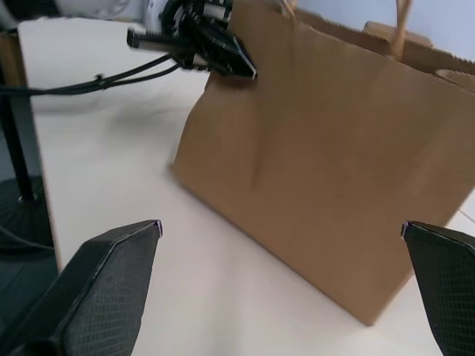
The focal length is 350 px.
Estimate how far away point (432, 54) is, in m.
0.184
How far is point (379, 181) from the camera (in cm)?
20.5
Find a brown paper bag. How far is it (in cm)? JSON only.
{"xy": [348, 142], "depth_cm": 21.2}
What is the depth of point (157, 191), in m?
0.294
